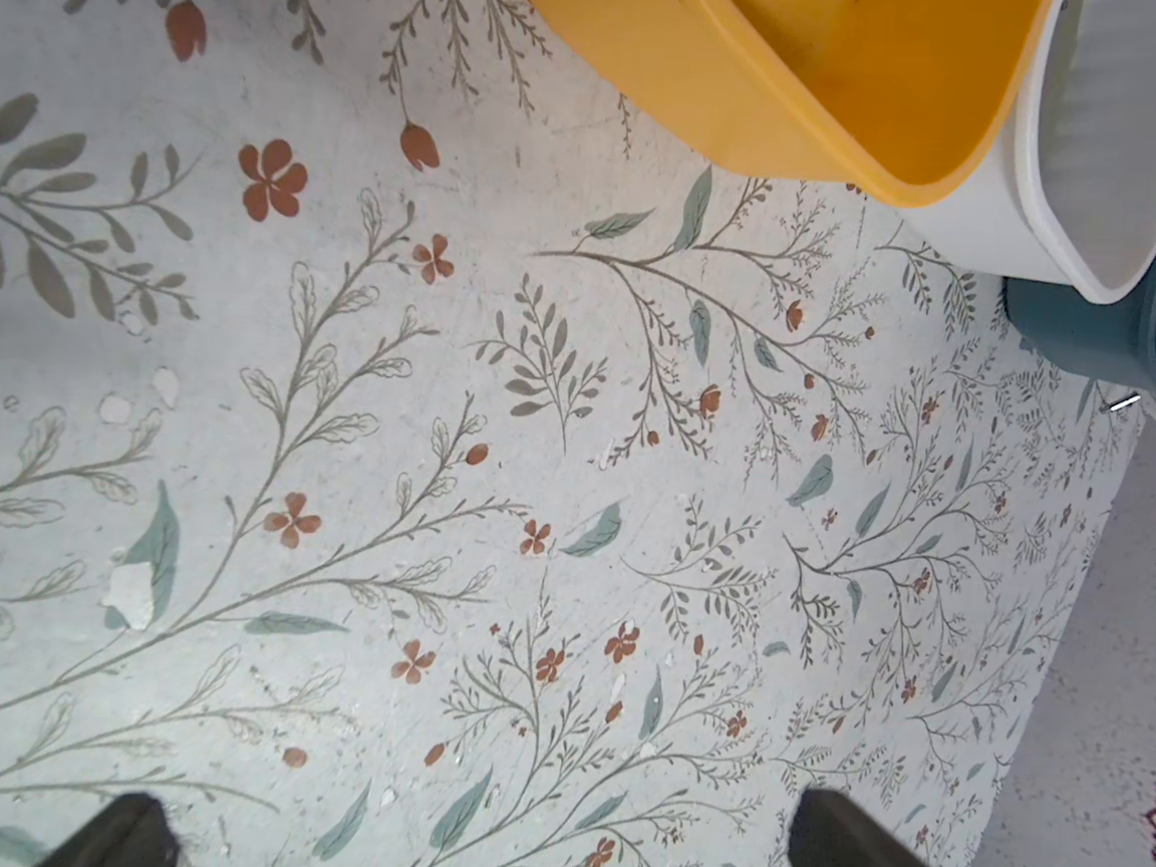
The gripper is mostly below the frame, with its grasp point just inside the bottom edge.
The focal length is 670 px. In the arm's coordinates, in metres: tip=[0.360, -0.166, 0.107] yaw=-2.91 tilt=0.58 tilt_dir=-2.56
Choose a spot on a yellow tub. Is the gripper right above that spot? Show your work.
Yellow tub: pixel (828, 57)
Spot straight below the gripper: (294, 557)
Error right in the picture ≈ 0.191 m
Error up in the picture ≈ 0.131 m
Picture right, in the arm's axes = (cos(yaw), sin(yaw)) = (cos(-2.91), sin(-2.91)) = (-0.973, -0.230)
Picture up, in the arm's axes = (-sin(yaw), cos(yaw)) = (0.230, -0.973)
Move = error right * picture right + error up * picture up = 0.191 * (-0.973, -0.230) + 0.131 * (0.230, -0.973) = (-0.156, -0.171) m
Goal = tip + move = (0.360, -0.166) + (-0.156, -0.171) = (0.204, -0.337) m
Length of the move = sqrt((-0.156)^2 + (-0.171)^2) = 0.231 m
Lined up (within 0.02 m)? 0.231 >= 0.02, so no
